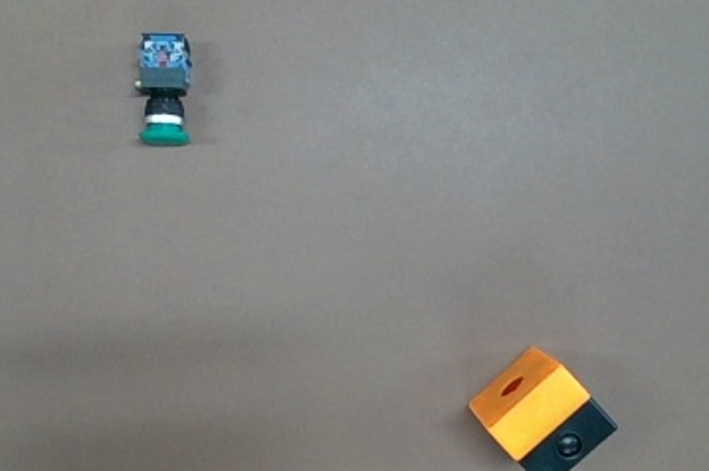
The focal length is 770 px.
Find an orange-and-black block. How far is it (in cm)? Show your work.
Position in the image: (539, 412)
Edge pixels: (504, 372), (581, 460)
Span in the image = sqrt((581 - 504)^2 + (460 - 372)^2) = 117 px
True span ≈ 8.7 cm
Distance = focal length * true span / span in the image = 770 * 8.7 / 117 = 57.3 cm
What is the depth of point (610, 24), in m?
0.584
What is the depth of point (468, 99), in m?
0.594
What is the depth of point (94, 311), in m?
0.621
